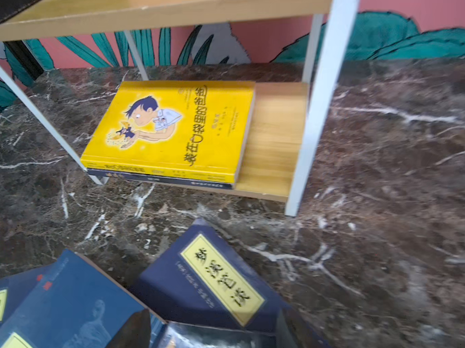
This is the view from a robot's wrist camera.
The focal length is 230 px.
* **jaw tip to the navy book near (164, 180) distance:** 20.9 centimetres.
